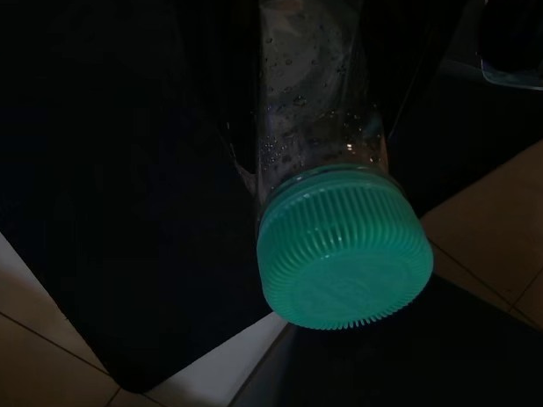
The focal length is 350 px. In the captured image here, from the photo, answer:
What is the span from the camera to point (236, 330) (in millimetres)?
677

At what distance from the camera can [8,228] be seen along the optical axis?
597mm

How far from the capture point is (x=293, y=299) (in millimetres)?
68

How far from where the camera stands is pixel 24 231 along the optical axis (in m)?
0.602

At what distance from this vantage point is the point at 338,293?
68 mm

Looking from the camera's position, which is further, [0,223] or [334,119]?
[0,223]

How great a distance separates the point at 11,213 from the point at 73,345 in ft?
0.869

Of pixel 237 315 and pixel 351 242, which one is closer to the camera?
pixel 351 242

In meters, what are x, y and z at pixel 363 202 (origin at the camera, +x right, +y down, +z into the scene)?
(0.019, 0.000, 0.070)

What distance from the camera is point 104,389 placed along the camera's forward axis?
649mm

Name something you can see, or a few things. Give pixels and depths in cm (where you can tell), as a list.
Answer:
- teal cap [344,258]: 6.3 cm
- clear plastic bottle [320,110]

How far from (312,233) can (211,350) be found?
68.3 cm

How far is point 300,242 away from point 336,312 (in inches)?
0.70

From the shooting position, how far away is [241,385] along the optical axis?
27.28 inches

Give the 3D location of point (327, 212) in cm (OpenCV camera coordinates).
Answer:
(1.1, 0.2, 7.0)

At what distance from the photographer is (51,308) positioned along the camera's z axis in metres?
0.621

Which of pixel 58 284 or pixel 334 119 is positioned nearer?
pixel 334 119
